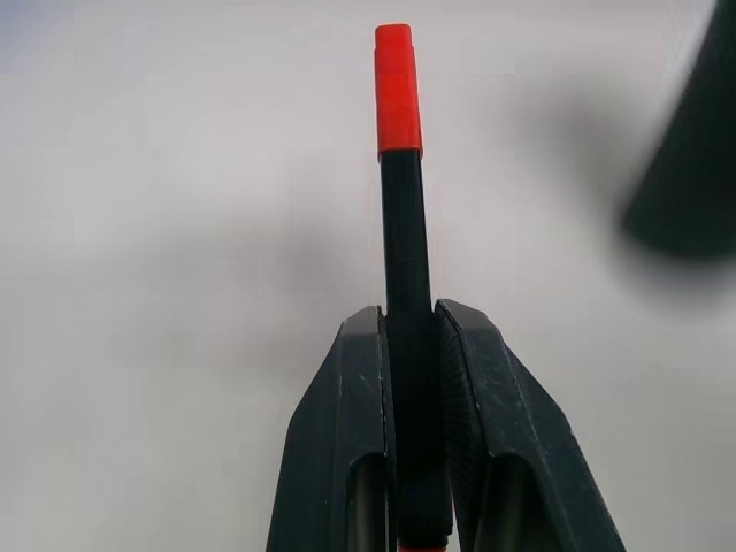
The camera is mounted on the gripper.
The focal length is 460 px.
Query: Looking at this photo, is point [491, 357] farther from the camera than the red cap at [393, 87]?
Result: No.
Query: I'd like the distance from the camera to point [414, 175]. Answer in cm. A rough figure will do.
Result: 10
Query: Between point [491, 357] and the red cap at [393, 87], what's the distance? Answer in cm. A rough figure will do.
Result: 7
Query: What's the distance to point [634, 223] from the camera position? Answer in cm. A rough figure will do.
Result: 22
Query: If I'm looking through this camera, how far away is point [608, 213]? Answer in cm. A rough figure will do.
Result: 24
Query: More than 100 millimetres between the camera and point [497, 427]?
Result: No.
